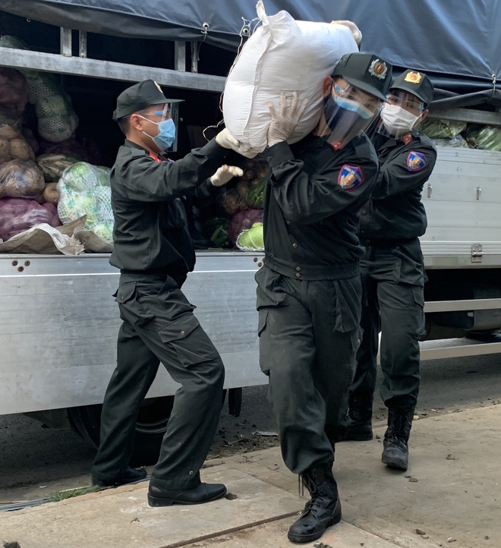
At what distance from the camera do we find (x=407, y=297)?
382 centimetres

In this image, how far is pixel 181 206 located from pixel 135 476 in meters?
1.43

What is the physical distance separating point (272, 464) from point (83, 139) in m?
2.39

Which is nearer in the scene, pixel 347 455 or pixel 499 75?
pixel 347 455

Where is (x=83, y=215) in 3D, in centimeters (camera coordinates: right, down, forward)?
(-89, -31, 375)

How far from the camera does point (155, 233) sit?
10.8ft

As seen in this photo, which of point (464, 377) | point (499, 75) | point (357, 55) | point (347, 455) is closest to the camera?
point (357, 55)

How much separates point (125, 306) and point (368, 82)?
1.50 m

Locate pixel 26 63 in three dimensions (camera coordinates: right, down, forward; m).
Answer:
(-1.09, -1.02, 3.42)

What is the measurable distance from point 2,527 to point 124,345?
3.24ft

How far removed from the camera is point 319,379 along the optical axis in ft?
9.71

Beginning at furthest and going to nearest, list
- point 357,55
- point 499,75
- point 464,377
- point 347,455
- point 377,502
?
point 464,377 → point 499,75 → point 347,455 → point 377,502 → point 357,55

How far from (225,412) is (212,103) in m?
2.33

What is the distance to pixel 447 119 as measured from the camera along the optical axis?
5227 millimetres

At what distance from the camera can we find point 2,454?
4531mm

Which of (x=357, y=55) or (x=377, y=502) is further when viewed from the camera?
(x=377, y=502)

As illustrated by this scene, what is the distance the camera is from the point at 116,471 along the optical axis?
353 cm

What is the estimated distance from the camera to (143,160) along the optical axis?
3166 millimetres

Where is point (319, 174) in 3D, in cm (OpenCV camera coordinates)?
(27, -39, 276)

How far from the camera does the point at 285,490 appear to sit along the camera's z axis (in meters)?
3.35

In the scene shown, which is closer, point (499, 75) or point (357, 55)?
point (357, 55)

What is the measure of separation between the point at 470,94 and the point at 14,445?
403 centimetres

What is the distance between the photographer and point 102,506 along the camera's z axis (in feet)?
10.2
